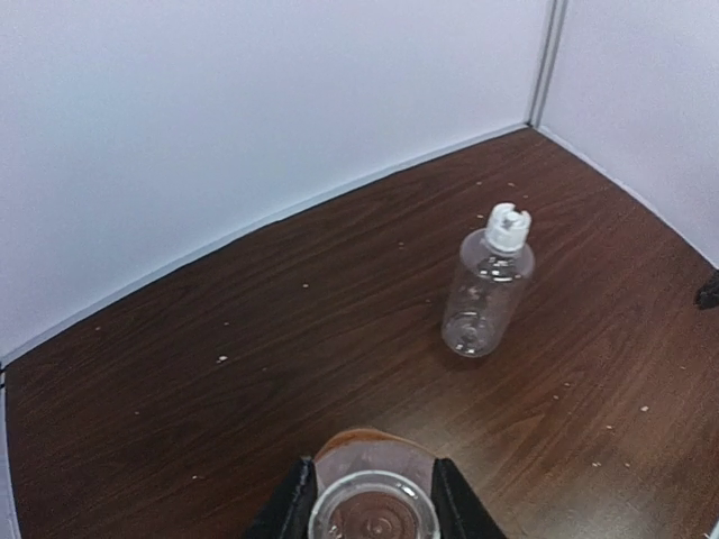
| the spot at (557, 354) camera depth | 16 inches |
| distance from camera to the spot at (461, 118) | 26 inches |
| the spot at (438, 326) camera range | 17 inches |
